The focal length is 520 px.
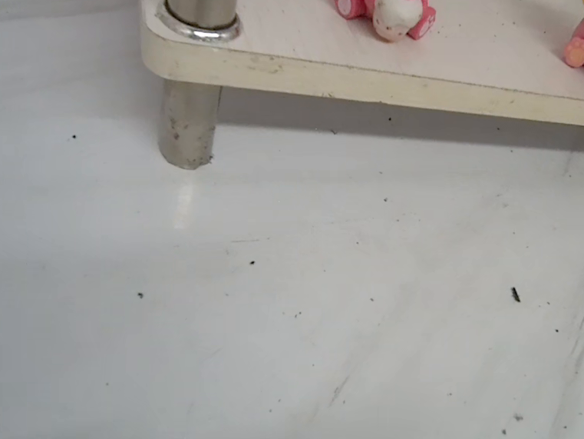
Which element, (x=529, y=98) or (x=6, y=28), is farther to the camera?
(x=6, y=28)

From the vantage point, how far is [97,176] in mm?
238

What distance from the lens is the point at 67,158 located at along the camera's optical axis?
24.0 cm

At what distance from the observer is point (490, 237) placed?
0.27 m

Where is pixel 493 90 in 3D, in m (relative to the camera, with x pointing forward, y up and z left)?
(0.242, 0.060, -0.100)

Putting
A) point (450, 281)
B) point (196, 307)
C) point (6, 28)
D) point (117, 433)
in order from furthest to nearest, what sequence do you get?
point (6, 28) → point (450, 281) → point (196, 307) → point (117, 433)

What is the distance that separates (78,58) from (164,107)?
0.08 meters

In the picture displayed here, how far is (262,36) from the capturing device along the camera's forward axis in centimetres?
21.7

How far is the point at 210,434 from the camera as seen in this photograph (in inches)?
6.94

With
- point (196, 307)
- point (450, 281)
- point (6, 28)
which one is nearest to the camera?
point (196, 307)

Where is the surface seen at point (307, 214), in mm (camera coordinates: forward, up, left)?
(249, 2, -9)

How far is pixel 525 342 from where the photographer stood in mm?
227

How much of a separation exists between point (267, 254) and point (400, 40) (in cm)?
11.5

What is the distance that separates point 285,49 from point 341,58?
0.03m

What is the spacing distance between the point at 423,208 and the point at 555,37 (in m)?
0.15

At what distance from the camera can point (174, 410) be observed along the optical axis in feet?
0.59

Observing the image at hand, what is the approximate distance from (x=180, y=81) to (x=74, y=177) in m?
0.06

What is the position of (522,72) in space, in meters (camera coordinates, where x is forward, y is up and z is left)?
(0.261, 0.075, -0.125)

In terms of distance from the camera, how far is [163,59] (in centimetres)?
20.4

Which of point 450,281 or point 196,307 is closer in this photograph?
point 196,307

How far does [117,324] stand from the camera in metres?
0.20

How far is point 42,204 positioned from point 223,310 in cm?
8.0

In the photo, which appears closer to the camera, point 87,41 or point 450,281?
point 450,281
